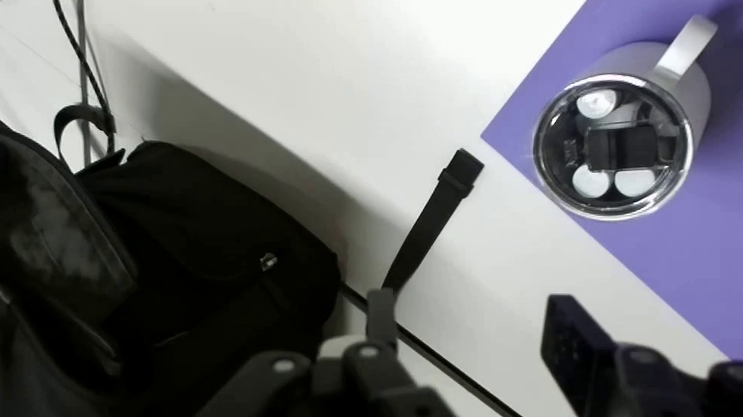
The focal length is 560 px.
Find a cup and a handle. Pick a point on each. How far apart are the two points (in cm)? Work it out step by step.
Cup: pixel (622, 121), depth: about 30.7 cm
Handle: pixel (697, 34), depth: about 28.4 cm
Offset across the image: about 4.7 cm
Depth offset = 30.7 - 28.4 = 2.3 cm
Total distance = sqrt(offset across the image^2 + depth offset^2) = sqrt(4.7^2 + 2.3^2) = 5.2 cm
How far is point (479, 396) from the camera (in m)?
0.60
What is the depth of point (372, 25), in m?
0.46
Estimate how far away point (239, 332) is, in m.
0.51
